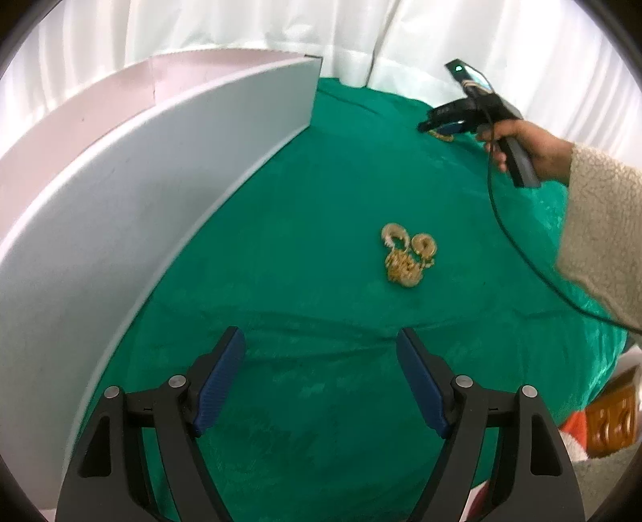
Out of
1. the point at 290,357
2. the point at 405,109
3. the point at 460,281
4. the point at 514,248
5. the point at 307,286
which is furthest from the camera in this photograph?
the point at 405,109

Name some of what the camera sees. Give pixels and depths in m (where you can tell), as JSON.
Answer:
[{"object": "bangle", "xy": [443, 137]}, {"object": "cable", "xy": [529, 263]}, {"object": "white open box", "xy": [141, 181], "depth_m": 0.097}]

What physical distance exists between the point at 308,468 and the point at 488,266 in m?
0.216

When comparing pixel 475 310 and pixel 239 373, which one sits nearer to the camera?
pixel 239 373

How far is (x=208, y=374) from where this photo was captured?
0.075 meters

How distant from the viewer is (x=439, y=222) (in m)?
0.212

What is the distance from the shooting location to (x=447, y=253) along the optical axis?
7.46 inches

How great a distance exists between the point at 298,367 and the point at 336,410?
0.030 meters

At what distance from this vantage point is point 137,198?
0.099m

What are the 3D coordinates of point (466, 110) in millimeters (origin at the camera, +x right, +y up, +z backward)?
(199, 208, -238)

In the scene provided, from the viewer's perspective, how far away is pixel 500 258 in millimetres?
201

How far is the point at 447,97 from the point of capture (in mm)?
449

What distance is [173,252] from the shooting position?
0.146m

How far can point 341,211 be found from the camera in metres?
0.195

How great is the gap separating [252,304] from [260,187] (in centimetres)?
10.8

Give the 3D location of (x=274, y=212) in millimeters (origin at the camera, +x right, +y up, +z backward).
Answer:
(-33, 40, -183)

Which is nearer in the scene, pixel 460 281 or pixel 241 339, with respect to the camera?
pixel 241 339

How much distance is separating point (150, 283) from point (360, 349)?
0.135m
